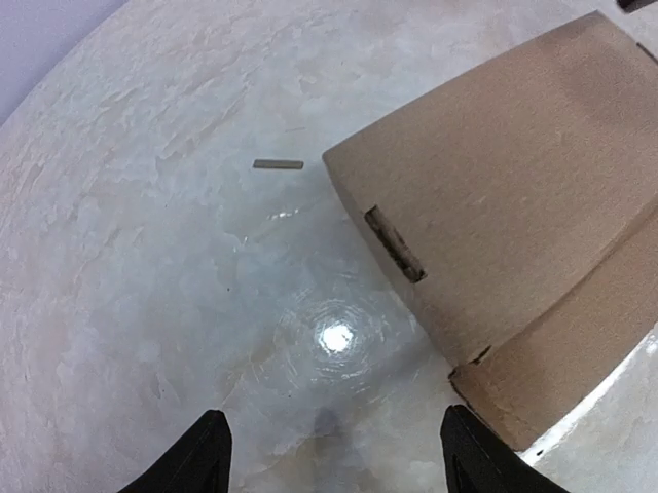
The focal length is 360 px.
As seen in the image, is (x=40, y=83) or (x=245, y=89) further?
(x=40, y=83)

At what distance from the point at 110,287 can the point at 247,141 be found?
0.414 feet

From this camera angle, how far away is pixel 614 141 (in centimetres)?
10.9

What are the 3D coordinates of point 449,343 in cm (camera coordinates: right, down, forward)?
(3.7, 3.0, 10.5)

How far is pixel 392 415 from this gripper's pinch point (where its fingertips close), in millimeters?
63

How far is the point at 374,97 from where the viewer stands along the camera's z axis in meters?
0.202

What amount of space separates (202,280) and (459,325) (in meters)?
0.136

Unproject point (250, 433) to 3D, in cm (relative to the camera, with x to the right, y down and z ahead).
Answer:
(-3.8, 9.0, 15.6)

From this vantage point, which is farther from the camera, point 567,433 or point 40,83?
point 40,83

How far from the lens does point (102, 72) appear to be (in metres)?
0.289

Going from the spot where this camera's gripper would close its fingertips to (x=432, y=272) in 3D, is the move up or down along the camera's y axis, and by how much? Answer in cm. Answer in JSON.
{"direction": "up", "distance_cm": 4.3}

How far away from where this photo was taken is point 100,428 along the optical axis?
17.2 cm

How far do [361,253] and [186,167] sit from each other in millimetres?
126

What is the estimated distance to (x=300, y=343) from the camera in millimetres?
166

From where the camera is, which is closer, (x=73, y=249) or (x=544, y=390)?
(x=544, y=390)

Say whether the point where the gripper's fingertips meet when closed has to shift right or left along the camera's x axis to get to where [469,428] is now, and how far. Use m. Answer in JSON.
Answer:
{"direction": "right", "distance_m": 0.033}

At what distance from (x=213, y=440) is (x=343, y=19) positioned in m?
0.268

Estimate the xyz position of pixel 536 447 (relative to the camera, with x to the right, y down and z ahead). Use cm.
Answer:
(9.2, 9.0, 12.7)

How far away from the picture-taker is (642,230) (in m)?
0.142

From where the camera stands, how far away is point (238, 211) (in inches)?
7.70

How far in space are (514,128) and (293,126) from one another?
129mm

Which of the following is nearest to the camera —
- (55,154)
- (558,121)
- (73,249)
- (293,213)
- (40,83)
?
(558,121)

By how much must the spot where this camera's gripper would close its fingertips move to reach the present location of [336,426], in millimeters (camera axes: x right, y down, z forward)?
(2, 30, 56)

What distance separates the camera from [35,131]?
0.957ft

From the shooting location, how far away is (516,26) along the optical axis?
0.201 metres

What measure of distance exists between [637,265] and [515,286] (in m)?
0.103

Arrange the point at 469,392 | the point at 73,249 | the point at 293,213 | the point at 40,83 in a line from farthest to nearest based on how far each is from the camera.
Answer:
the point at 40,83
the point at 73,249
the point at 293,213
the point at 469,392
